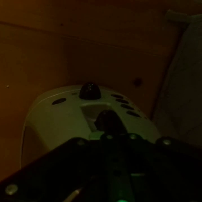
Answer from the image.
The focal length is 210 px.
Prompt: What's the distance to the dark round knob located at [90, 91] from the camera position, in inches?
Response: 9.4 in

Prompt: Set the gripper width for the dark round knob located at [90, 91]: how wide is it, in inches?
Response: 0.9 in

